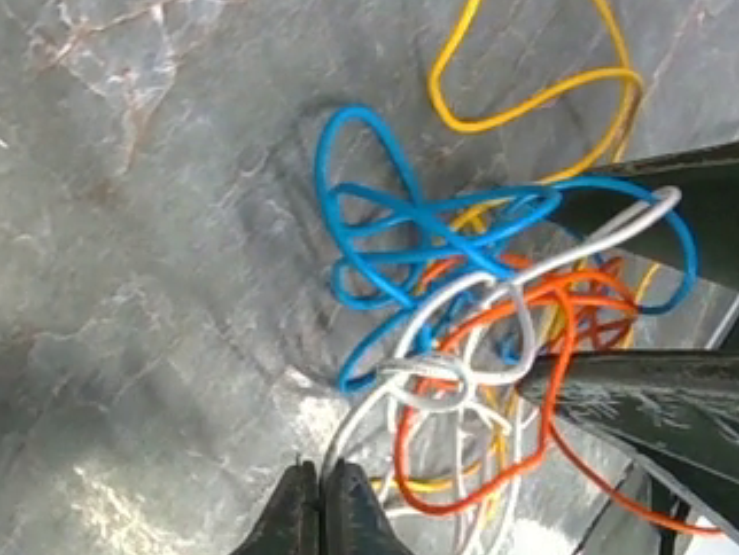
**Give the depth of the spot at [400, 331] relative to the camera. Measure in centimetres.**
18.7 cm

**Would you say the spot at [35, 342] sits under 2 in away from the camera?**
No

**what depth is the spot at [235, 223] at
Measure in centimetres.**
15.0 cm

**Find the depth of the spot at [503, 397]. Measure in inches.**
9.1 in

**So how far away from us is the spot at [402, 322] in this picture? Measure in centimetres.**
18.5 cm

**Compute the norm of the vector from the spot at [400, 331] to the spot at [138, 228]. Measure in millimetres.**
69 mm

